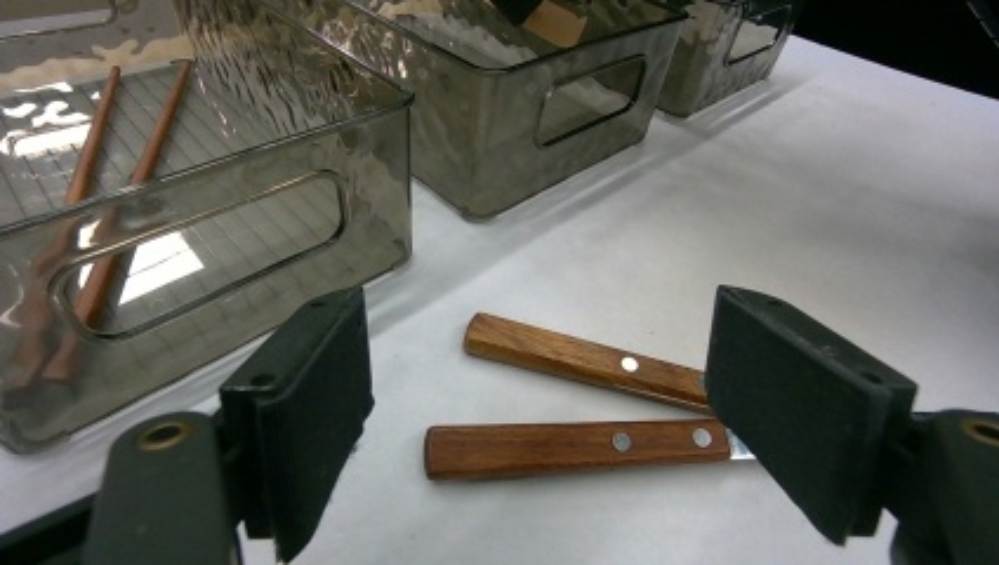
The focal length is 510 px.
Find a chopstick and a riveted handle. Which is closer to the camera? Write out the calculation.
Chopstick: at (93, 302), depth ~ 18.7 cm
Riveted handle: at (507, 450), depth ~ 15.9 cm
Depths: 15.9 < 18.7
Answer: riveted handle
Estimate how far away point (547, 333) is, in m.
0.194
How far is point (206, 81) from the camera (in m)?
0.328
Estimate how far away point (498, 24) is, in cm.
38.7
